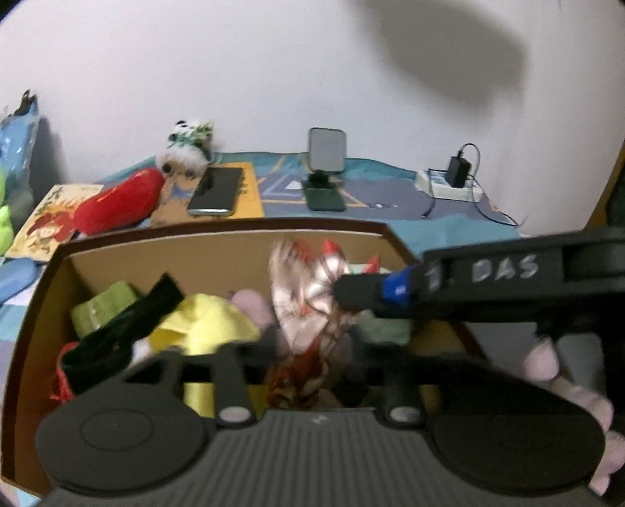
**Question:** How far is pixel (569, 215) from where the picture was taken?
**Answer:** Estimated at 92.3 cm.

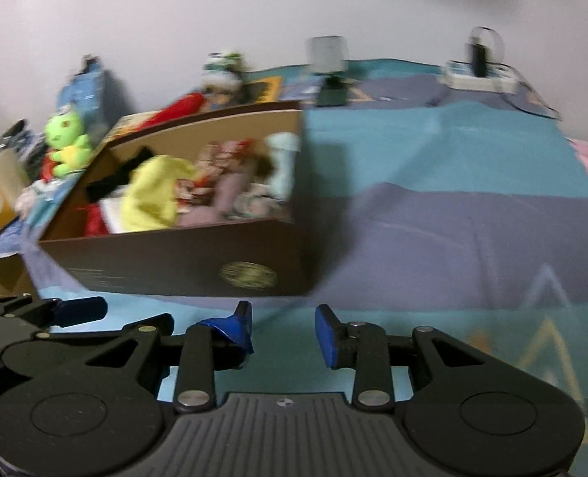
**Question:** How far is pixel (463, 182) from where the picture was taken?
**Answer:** Estimated at 35.0 cm.

